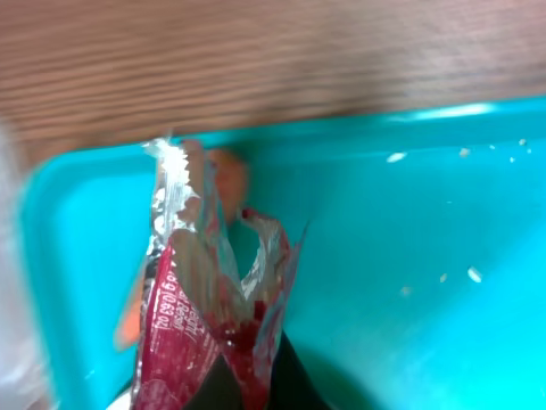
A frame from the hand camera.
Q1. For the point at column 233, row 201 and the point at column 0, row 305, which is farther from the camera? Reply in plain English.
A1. Probably the point at column 0, row 305.

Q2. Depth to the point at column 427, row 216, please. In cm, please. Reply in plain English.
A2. About 15.9 cm.

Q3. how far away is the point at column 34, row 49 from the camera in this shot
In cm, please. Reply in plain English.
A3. It's roughly 19.0 cm from the lens.

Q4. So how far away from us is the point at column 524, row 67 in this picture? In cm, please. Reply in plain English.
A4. Around 14.2 cm.

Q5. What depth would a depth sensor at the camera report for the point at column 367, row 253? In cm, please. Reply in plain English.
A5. The point at column 367, row 253 sits about 16.7 cm away.

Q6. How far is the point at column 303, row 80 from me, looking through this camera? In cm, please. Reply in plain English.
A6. I'd estimate 16.2 cm.

